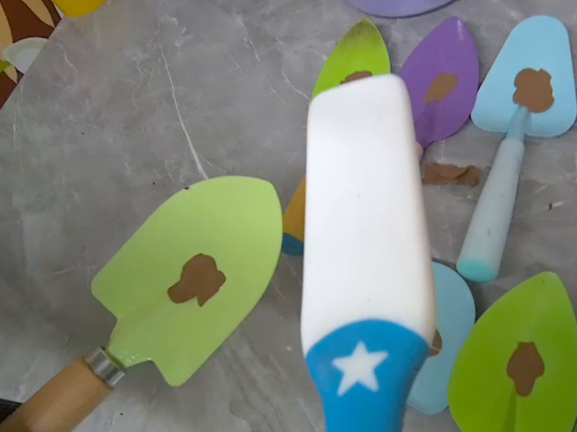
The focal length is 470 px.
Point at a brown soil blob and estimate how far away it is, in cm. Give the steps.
Position in the image: (202, 280)
Edge pixels: (183, 302), (214, 260)
Size in the image = √((214 − 183)² + (302 − 260)²) = 52 px
Actual size ≈ 2.4 cm
Distance from the camera = focal length × actual size ÷ size in the image = 470 × 2.4 ÷ 52 = 21.7 cm
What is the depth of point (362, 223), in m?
0.12
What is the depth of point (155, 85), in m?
0.49
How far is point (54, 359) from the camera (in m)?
0.39
